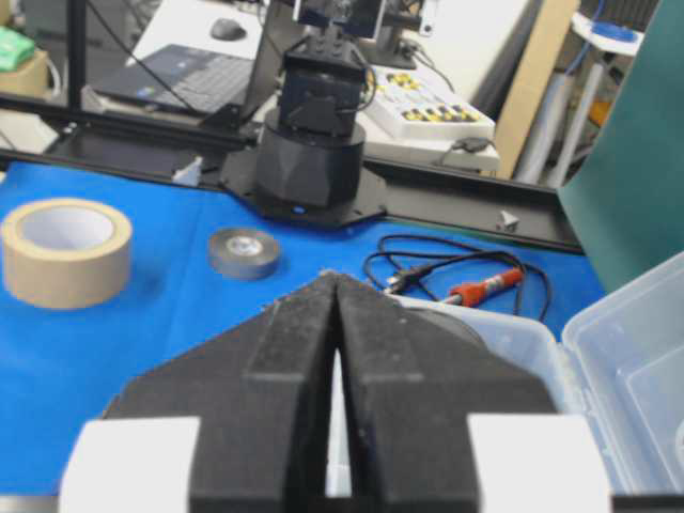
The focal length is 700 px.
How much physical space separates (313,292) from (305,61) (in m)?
0.598

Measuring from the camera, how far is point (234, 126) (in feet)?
3.220

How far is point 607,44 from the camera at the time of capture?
243.7 cm

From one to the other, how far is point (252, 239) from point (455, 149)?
58.2cm

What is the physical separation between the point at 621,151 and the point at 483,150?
426 millimetres

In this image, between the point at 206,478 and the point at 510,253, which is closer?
the point at 206,478

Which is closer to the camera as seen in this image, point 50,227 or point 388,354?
point 388,354

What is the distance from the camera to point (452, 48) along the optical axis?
2152mm

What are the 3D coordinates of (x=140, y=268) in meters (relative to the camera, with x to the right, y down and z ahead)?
(-0.183, 0.002, 0.646)

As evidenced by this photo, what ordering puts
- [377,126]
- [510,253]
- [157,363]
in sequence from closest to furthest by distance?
[157,363] < [510,253] < [377,126]

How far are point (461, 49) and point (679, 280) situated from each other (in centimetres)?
177.9

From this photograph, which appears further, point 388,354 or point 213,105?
point 213,105

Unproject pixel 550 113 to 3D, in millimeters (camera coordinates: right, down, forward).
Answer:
(833, -597, 2716)

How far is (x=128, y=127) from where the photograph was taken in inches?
35.78

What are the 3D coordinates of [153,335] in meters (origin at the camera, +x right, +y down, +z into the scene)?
(-0.151, 0.056, 0.569)

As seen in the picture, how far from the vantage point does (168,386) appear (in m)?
0.096

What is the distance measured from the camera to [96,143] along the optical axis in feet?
2.823

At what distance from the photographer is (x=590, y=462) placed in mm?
80

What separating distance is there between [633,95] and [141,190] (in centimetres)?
56.4

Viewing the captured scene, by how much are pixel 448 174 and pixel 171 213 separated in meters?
0.388

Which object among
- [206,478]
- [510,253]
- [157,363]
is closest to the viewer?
[206,478]

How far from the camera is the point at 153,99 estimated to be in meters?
1.020

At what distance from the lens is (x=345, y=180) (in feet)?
2.561
